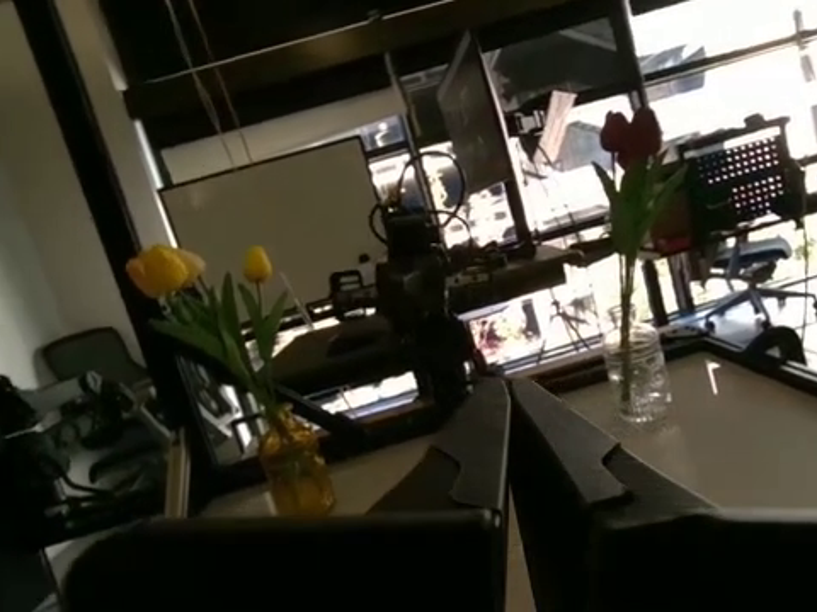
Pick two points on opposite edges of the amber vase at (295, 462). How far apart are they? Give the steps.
Real span ≈ 6.0 cm
Edge pixels: (265, 473), (320, 455)
Span in pixels = √((320 − 265)² + (473 − 455)²) = 58 px
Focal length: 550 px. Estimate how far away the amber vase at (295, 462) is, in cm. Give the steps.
Depth = focal length × real span / span in pixels = 550 × 6.0 / 58 = 56.9 cm
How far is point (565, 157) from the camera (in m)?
3.68
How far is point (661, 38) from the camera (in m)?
3.74
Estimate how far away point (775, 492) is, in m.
0.43
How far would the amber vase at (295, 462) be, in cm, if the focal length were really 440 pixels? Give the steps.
Depth = focal length × real span / span in pixels = 440 × 6.0 / 58 = 45.5 cm
